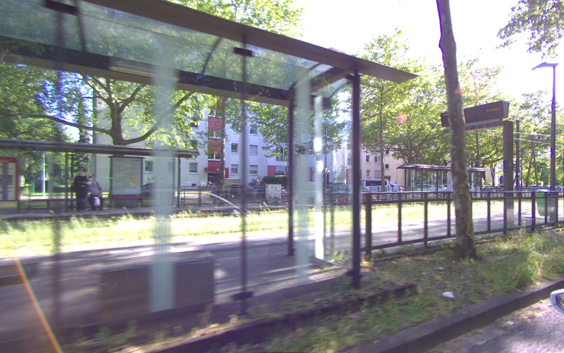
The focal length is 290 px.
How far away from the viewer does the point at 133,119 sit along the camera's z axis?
27.0 meters

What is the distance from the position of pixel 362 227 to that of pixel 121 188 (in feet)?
40.1

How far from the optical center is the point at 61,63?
75.7 inches

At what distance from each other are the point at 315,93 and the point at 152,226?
20.3ft

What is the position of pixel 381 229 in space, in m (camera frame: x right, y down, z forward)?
(2.17, 1.09, 6.43)

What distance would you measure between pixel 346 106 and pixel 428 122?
3729 cm

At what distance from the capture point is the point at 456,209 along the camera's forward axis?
15.6ft

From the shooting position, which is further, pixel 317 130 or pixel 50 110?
pixel 317 130

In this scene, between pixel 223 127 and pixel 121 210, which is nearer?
pixel 121 210

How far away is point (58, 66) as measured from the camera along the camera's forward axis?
191cm

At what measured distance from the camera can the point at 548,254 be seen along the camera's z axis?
499 centimetres

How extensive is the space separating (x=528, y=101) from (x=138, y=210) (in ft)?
129

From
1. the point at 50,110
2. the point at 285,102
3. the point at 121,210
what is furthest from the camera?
the point at 121,210

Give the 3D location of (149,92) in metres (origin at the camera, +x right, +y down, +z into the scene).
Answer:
(-1.02, -0.63, 2.19)

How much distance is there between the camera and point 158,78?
2244 millimetres

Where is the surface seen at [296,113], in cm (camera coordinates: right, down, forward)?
(13, -62, 287)

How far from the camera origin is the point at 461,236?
15.3 feet

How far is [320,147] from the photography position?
3.86 metres

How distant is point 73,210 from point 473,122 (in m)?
12.9

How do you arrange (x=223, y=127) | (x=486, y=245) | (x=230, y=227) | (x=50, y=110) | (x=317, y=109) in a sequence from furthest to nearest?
(x=223, y=127)
(x=230, y=227)
(x=486, y=245)
(x=317, y=109)
(x=50, y=110)

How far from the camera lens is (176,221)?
328 inches

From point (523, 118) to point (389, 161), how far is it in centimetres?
2710

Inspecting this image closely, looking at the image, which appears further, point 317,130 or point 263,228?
point 263,228
